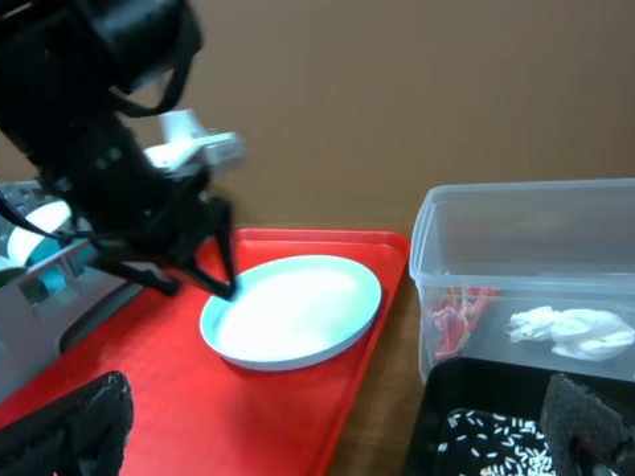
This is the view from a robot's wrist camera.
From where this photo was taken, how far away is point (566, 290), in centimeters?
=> 26.4
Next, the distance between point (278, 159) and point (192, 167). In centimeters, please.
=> 34.6
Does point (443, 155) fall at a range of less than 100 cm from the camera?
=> Yes
